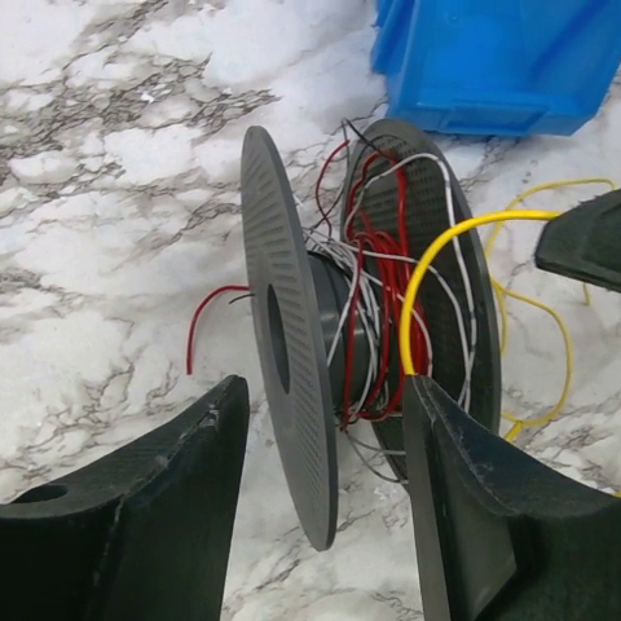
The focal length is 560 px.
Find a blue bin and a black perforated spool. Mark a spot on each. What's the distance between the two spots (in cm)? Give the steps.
Blue bin: pixel (497, 67), depth ~ 45.7 cm
Black perforated spool: pixel (393, 136), depth ~ 25.8 cm
Offset across the image ~ 15.6 cm
Depth offset = 45.7 - 25.8 = 19.9 cm
Total distance = sqrt(offset across the image**2 + depth offset**2) = sqrt(15.6**2 + 19.9**2) = 25.3 cm
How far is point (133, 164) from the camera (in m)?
0.375
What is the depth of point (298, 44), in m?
0.422
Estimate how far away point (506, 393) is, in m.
0.408
